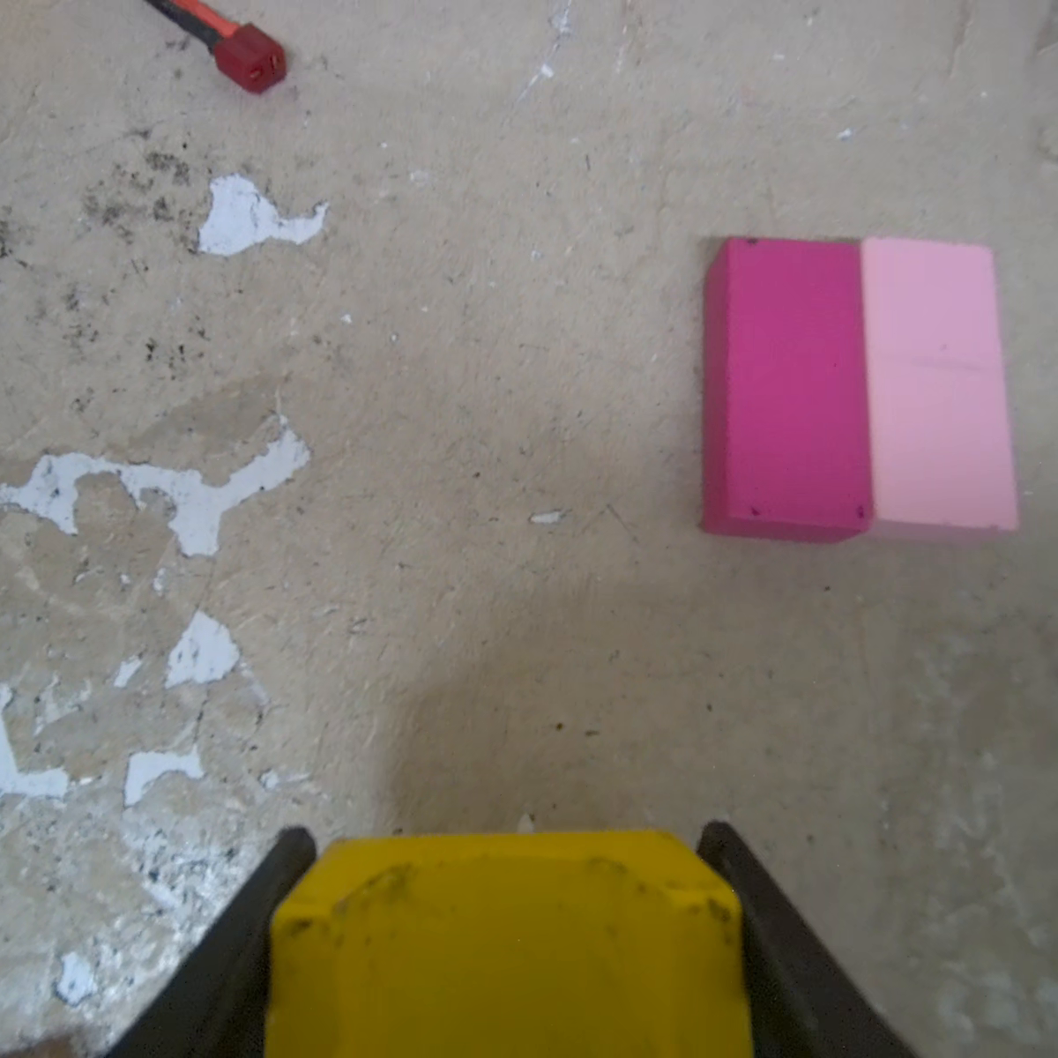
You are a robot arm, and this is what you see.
Query: Planning a pinch grasp: is the pink block at column 944, row 482 narrower than the 40 mm finger gap?
Result: Yep
Query: I'd like the real length of the pink block at column 944, row 482, please.
Result: Around 60 mm long.
